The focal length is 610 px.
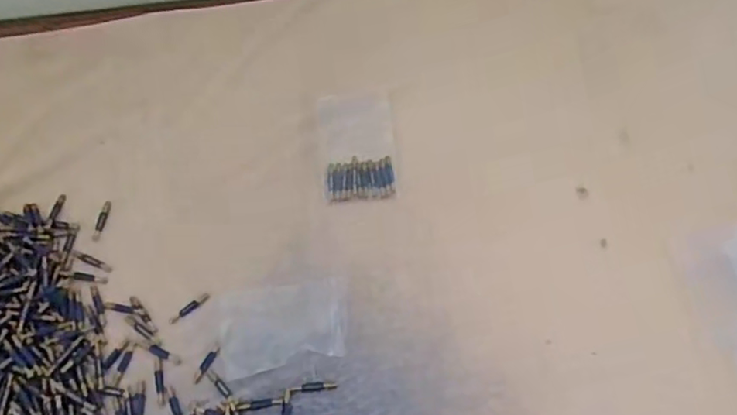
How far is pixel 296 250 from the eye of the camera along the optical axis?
583 millimetres

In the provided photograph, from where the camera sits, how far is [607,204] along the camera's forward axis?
61.7 cm

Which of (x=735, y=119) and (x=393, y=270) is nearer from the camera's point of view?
(x=393, y=270)

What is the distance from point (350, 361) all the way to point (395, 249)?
0.383 ft

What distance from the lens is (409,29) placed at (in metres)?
0.714

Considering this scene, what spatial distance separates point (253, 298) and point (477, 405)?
221mm

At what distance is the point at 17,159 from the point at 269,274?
0.282m

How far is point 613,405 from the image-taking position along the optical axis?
54.0 cm

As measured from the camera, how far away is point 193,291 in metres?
0.557

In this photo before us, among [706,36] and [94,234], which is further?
[706,36]

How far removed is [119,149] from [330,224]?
229mm

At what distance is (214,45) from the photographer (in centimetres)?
69.1

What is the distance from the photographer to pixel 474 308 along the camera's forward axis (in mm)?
577

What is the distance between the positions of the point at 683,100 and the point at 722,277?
0.658 ft

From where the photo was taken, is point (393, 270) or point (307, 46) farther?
point (307, 46)

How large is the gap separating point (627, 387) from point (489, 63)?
1.233 ft

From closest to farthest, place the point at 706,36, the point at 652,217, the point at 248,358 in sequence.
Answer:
the point at 248,358
the point at 652,217
the point at 706,36

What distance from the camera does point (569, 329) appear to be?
1.872ft

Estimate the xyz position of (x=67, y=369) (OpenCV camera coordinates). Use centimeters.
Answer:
(-25.5, 13.8, 51.8)

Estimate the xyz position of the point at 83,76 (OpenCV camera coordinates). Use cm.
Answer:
(-30.3, -14.0, 64.9)

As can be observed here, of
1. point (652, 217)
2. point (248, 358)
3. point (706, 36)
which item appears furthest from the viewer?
point (706, 36)

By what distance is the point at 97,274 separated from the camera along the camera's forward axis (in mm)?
562

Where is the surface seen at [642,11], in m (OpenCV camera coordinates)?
(0.313, -0.224, 0.697)
